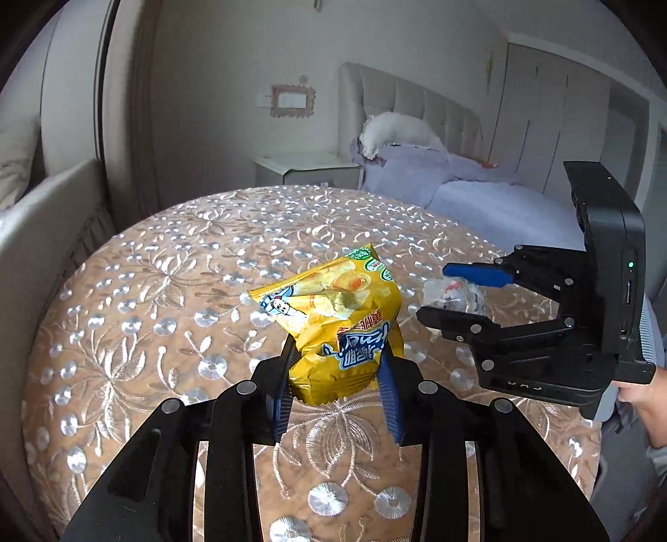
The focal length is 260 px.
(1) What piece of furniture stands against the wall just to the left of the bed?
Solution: A nightstand
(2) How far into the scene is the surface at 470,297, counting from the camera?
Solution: 166mm.
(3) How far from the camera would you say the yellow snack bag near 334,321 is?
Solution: 99mm.
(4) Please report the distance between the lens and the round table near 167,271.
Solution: 272mm.
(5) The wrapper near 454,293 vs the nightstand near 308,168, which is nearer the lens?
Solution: The wrapper.
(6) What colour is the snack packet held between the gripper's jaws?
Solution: The packet is mostly yellow.
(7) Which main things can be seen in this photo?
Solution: A snack bag, black grippers, a clear plastic wrapper, a covered round table, a bed, a nightstand and part of a person's hand are in view.
